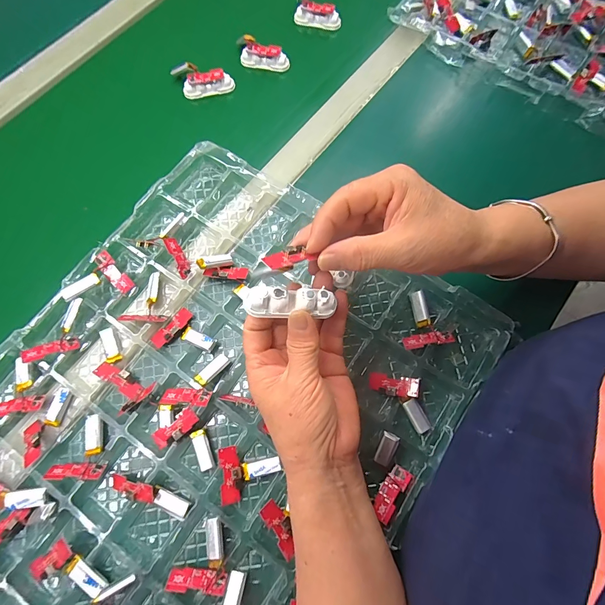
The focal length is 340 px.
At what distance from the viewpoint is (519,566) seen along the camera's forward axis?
179 millimetres

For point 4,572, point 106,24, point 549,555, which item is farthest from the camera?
point 106,24

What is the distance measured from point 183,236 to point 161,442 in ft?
0.655

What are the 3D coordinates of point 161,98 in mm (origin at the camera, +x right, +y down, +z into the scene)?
(-315, -455, 761)

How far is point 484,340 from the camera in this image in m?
0.318

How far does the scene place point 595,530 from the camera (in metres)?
0.172

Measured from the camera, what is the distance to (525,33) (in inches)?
16.75

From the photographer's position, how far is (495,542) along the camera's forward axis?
195 mm

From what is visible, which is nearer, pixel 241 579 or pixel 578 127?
pixel 241 579

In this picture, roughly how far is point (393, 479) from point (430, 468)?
0.109 feet

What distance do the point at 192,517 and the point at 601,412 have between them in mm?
294

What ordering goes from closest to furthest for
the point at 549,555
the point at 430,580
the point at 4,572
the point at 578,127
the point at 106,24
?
the point at 549,555
the point at 430,580
the point at 4,572
the point at 578,127
the point at 106,24

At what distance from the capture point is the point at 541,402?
22.4 cm

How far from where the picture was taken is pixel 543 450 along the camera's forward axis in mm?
206

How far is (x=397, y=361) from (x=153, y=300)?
24.0 centimetres

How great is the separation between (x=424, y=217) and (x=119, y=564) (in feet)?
1.153

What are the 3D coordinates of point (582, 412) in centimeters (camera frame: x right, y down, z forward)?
(16.7, 6.5, 20.3)

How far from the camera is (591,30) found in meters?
0.428

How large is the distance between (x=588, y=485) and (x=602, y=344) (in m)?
0.099

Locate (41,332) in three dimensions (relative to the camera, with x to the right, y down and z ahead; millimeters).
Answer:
(-250, 29, 327)

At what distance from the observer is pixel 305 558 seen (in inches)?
8.52

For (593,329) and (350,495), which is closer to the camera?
(350,495)

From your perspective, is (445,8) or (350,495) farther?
(445,8)
